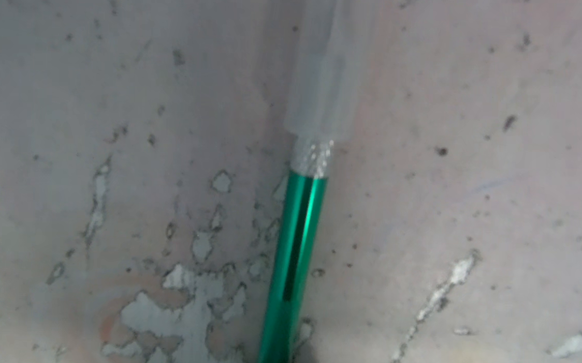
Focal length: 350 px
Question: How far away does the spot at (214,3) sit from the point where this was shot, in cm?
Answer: 6.5cm.

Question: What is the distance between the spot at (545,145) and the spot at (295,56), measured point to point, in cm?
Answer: 5.4cm.

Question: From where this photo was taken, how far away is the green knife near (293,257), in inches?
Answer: 3.1in.

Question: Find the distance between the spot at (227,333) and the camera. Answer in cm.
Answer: 8.8cm.

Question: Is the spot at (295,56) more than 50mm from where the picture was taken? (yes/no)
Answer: Yes.

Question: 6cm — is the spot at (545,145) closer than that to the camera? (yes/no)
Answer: No.

